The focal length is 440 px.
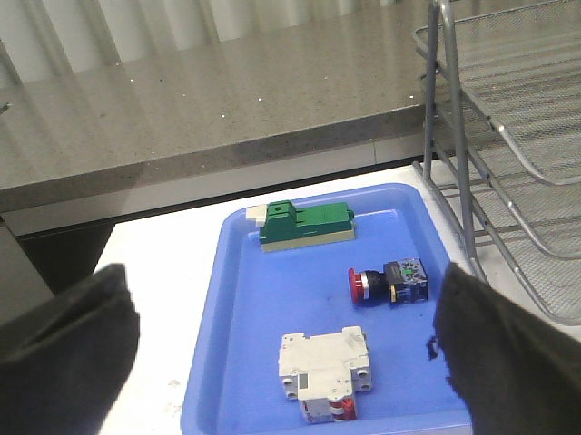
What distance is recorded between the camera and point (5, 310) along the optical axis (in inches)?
30.22

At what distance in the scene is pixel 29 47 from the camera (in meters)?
1.172

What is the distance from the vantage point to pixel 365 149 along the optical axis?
26.09 inches

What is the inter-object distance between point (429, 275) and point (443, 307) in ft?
1.282

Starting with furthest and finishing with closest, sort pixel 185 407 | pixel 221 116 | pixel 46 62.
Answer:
pixel 46 62, pixel 221 116, pixel 185 407

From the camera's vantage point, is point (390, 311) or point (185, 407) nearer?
point (185, 407)

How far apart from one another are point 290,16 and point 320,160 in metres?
0.653

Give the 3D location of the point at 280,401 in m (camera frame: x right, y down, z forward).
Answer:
(-0.009, 0.178, 0.392)

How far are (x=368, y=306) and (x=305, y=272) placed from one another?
92 millimetres

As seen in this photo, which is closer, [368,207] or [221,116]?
[368,207]

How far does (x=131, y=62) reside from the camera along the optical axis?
1171mm

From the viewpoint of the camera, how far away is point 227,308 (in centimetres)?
48.4

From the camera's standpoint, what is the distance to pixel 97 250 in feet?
2.431

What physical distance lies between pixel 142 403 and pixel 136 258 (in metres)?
0.232

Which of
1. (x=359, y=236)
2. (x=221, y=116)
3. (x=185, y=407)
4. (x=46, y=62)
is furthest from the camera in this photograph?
(x=46, y=62)

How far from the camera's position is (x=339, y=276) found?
50.5 centimetres

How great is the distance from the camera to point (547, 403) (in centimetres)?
6.6

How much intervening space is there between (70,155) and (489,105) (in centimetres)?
61.7

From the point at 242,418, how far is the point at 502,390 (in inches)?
13.96

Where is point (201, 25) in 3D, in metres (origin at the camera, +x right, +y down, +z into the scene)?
(-0.234, -0.451, 1.175)

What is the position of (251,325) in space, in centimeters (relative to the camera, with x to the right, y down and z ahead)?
(-4.2, 13.6, 47.1)

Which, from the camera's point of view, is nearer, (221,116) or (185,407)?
(185,407)

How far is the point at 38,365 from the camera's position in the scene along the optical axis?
67 millimetres
